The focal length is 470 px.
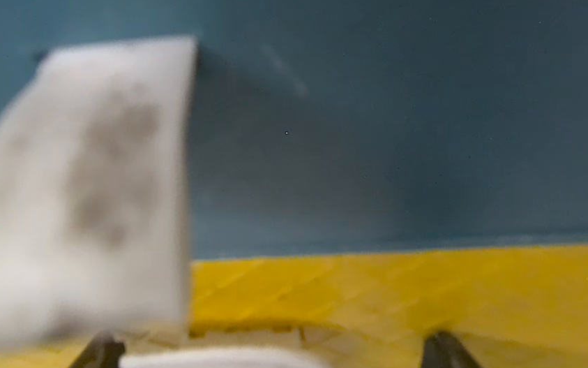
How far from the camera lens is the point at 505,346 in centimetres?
10.5

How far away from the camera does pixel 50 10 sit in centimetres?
4.2

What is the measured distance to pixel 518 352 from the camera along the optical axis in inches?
4.22

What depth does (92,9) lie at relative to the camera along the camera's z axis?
4.2 cm

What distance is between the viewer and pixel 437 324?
0.10 metres

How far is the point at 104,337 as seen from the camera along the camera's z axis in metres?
0.09

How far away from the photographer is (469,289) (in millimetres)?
84

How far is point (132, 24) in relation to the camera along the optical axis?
44mm

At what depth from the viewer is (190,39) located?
4.6 cm
